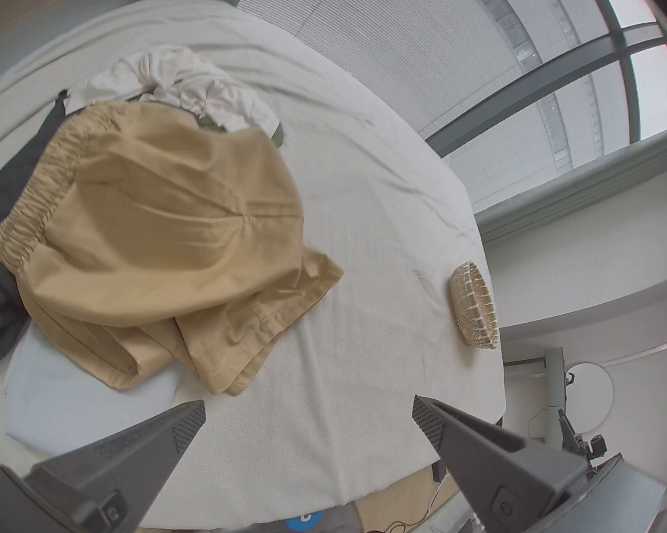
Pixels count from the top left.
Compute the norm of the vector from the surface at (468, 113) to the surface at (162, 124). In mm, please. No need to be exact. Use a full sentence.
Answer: Between the surface at (468, 113) and the surface at (162, 124), the distance is 1608mm.
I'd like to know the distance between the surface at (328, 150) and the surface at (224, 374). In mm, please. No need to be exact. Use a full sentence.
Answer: The 3D distance between the surface at (328, 150) and the surface at (224, 374) comes to 475mm.
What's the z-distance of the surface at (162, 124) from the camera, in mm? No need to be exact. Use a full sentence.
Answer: The distance between the lens and the surface at (162, 124) is 120mm.
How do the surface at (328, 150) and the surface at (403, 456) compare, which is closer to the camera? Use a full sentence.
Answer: Depth-wise, of the surface at (328, 150) and the surface at (403, 456), the nearer is the surface at (403, 456).
